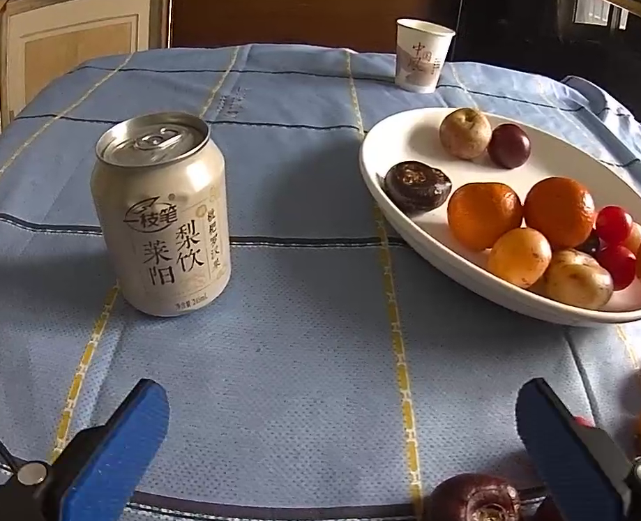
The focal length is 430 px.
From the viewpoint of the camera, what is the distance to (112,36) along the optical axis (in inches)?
41.31

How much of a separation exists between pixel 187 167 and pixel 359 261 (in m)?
0.12

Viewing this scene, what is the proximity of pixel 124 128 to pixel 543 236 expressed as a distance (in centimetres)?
22.4

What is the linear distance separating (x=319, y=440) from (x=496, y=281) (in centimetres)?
11.2

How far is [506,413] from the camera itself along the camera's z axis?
186mm

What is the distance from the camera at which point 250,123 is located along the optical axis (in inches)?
15.31

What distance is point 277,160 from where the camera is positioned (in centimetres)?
33.9

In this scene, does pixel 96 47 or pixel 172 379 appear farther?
pixel 96 47

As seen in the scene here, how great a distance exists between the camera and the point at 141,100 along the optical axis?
417 mm

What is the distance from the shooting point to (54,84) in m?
0.45

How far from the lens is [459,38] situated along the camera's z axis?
3.670 ft

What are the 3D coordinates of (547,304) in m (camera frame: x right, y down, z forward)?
(0.111, 0.021, 0.188)

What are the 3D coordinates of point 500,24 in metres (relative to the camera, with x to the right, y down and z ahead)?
(0.536, -0.722, 1.077)

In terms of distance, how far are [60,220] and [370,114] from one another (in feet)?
1.03

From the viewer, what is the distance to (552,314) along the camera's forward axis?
193mm

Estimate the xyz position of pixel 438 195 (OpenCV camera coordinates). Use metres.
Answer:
(0.077, -0.043, 0.274)

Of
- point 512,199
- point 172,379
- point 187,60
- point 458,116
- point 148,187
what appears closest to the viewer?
point 148,187

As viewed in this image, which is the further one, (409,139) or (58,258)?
(409,139)

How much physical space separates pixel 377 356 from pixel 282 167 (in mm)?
183

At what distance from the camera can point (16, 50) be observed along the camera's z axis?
1.00m

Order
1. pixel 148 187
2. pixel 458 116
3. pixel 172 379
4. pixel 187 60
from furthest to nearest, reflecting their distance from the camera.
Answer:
pixel 187 60, pixel 458 116, pixel 172 379, pixel 148 187

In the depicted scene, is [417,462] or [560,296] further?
[560,296]

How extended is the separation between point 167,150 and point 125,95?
1.075 ft
